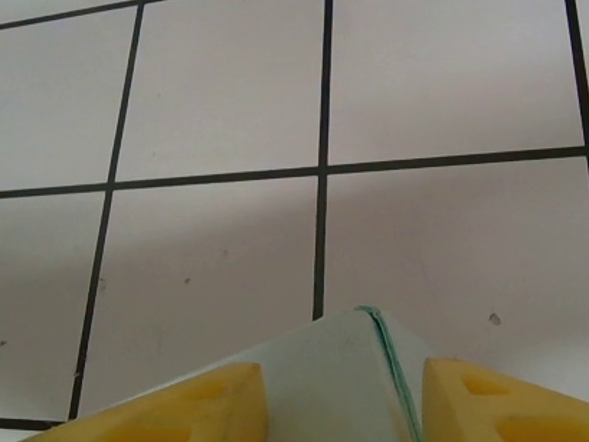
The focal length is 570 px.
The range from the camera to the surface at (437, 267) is 7.9 in.
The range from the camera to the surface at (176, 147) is 10.0 in.
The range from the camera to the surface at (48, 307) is 10.0 in.
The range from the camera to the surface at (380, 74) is 9.1 in.
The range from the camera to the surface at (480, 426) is 2.7 in.
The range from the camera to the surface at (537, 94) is 8.1 in.
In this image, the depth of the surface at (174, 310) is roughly 9.1 in.
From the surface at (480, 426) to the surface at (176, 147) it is 8.2 in.
